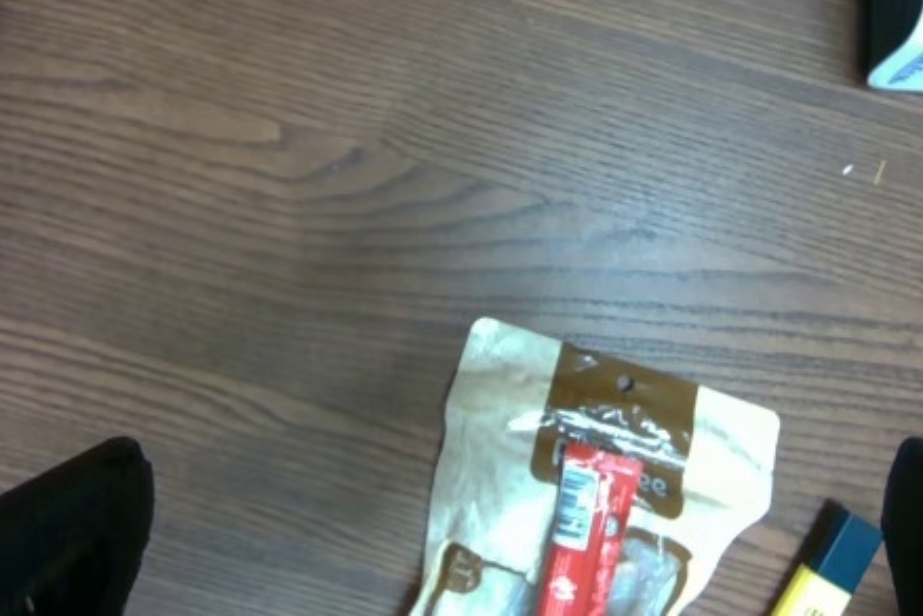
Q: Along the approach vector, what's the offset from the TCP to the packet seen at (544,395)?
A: Around 18.1 centimeters.
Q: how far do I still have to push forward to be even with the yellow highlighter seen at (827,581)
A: Around 14.2 centimeters.
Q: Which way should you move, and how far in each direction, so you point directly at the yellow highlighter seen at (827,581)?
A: 14.7 centimeters to the right; 20.8 centimeters down.
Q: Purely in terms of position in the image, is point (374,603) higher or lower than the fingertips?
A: Lower.
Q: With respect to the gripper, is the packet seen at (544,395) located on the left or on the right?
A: Right.
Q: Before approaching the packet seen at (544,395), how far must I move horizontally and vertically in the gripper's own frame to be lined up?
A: 1.6 centimeters to the right; 13.2 centimeters down.
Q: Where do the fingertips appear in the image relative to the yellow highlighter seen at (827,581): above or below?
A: Above.
